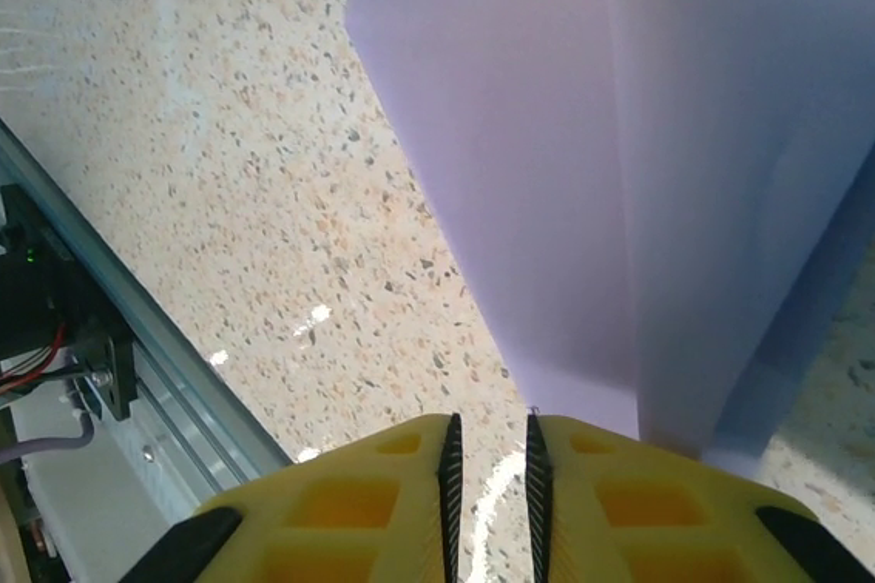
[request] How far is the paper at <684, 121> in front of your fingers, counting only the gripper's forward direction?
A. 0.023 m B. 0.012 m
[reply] A. 0.023 m
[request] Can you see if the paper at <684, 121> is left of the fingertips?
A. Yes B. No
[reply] B. No
